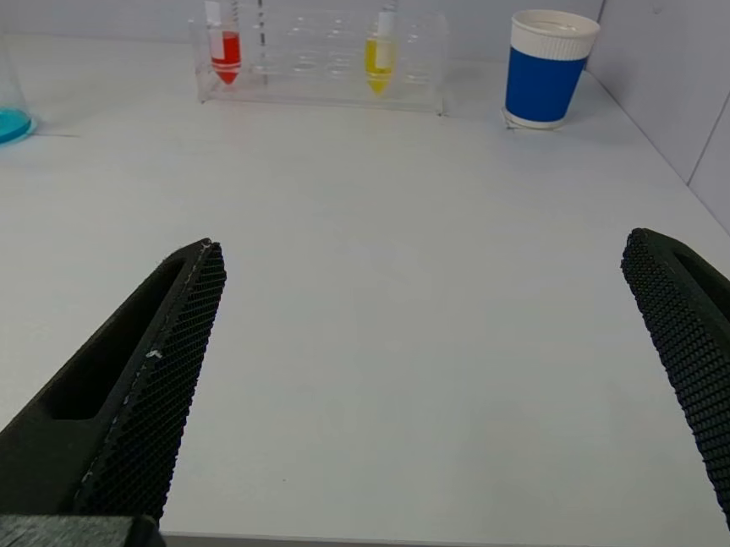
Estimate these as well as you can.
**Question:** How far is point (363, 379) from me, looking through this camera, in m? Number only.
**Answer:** 0.272

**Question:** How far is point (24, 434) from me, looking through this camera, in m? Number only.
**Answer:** 0.075

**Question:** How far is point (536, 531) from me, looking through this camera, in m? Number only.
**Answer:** 0.213

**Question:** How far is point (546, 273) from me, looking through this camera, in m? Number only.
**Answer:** 0.344

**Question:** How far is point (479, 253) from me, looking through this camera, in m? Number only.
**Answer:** 0.357

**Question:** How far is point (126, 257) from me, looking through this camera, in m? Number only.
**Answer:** 0.340

